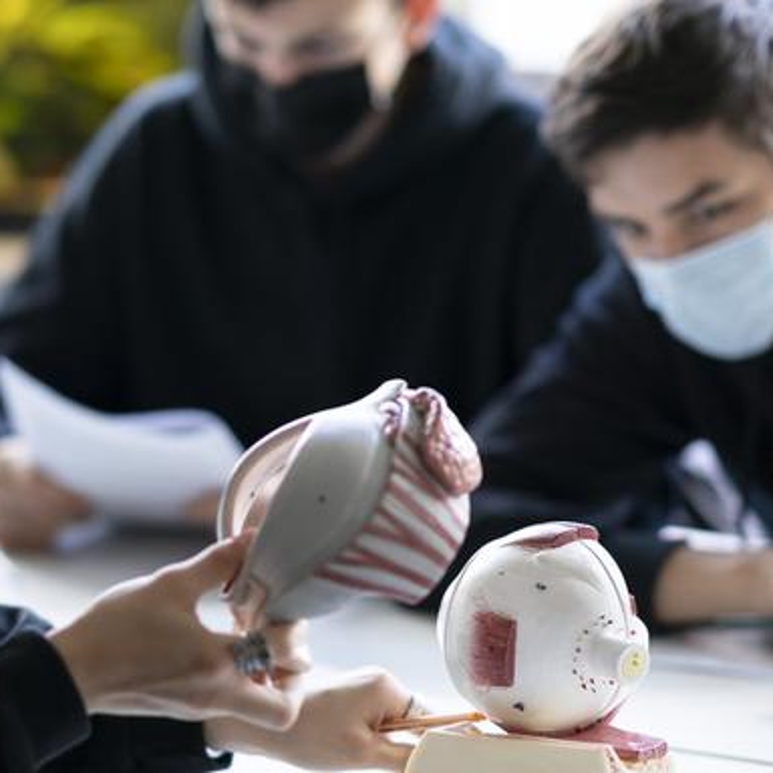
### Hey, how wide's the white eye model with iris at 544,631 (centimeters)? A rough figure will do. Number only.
11

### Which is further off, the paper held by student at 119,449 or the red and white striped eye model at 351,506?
paper held by student

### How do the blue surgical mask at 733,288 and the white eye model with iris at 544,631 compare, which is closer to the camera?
white eye model with iris

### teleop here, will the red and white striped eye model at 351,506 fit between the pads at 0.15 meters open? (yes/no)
Yes.

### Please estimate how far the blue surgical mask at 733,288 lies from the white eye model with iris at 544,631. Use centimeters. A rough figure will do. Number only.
56

